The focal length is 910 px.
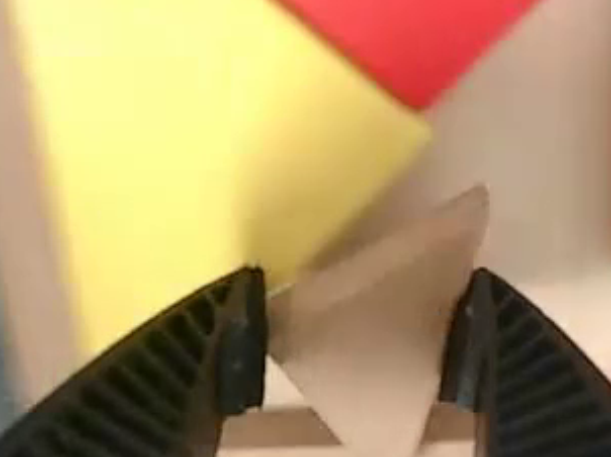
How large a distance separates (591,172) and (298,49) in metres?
0.044

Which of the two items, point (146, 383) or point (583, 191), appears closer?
point (146, 383)

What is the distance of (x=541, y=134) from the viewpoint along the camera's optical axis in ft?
0.397

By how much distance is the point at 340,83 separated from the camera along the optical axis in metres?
0.114

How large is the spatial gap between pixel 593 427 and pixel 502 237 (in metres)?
0.040

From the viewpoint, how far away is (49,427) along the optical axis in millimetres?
95

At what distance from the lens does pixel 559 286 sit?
135 millimetres

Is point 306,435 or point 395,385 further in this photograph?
point 306,435

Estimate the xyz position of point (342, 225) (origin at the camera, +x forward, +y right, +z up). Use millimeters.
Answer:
(125, 5, 0)

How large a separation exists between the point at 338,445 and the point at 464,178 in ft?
0.152

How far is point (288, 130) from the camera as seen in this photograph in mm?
118

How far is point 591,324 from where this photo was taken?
138 millimetres

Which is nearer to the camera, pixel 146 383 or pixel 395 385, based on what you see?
pixel 146 383

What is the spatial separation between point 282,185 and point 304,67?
0.017 meters

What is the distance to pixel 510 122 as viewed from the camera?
12.1cm

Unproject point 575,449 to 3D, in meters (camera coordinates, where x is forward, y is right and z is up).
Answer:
(0.093, 0.027, -0.022)

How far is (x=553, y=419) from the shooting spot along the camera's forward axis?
0.319ft

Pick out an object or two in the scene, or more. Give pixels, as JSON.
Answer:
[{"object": "tan triangle", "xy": [381, 322]}]
